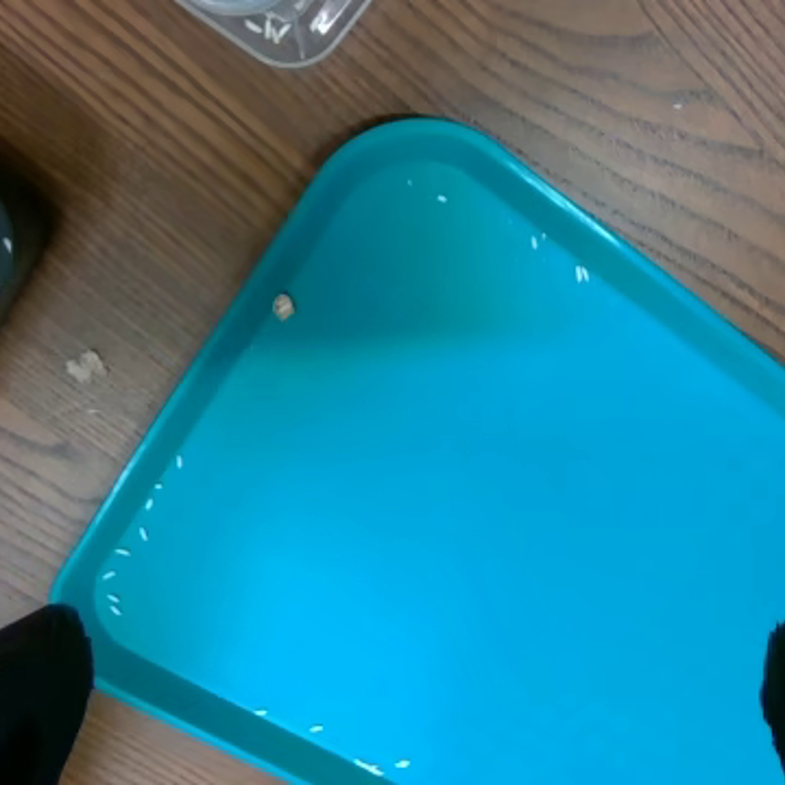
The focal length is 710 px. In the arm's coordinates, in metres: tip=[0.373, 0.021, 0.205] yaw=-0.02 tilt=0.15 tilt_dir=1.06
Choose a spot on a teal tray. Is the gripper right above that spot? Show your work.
Teal tray: pixel (482, 509)
Where the gripper would land: (392, 316)
Error right in the picture ≈ 0.041 m
Error up in the picture ≈ -0.090 m
Picture right, in the arm's axes = (cos(yaw), sin(yaw)) = (cos(-0.02), sin(-0.02)) = (1.000, -0.020)
Picture up, in the arm's axes = (-sin(yaw), cos(yaw)) = (0.020, 1.000)
Move = error right · picture right + error up · picture up = 0.041 · (1.000, -0.020) + (-0.090) · (0.020, 1.000) = (0.039, -0.091) m
Goal = tip + move = (0.373, 0.021) + (0.039, -0.091) = (0.412, -0.070) m
Length of the move = √(0.039² + (-0.091)²) = 0.099 m
Lined up (within 0.02 m)? 0.099 ≥ 0.02, so no
